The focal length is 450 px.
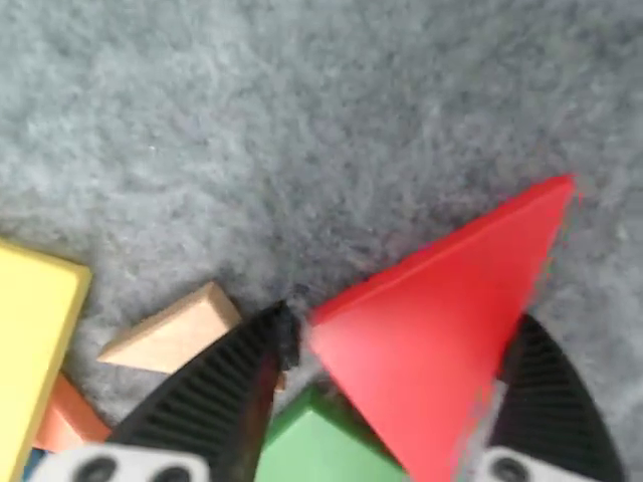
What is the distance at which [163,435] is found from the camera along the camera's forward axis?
8.1 centimetres

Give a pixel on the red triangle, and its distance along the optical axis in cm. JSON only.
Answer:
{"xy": [443, 292], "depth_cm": 10.6}

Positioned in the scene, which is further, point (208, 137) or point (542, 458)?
point (208, 137)

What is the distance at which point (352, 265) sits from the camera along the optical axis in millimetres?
111

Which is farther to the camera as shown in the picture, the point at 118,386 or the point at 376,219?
the point at 118,386

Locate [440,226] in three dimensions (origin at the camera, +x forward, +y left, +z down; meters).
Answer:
(0.106, -0.026, -0.004)

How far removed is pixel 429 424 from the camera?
121 mm

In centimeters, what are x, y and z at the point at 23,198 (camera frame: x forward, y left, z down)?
(10.8, 7.3, -1.0)

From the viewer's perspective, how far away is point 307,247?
110mm

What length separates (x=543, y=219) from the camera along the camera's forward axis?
0.099m

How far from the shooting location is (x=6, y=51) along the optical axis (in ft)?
0.312

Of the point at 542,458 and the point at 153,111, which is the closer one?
the point at 542,458

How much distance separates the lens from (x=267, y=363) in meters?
0.103

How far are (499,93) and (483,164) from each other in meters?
0.015

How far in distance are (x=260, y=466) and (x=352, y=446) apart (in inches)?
1.09

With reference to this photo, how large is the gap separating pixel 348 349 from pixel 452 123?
2.29 inches

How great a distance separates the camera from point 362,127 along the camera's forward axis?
0.098 metres

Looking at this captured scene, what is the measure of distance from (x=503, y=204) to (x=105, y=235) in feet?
0.311
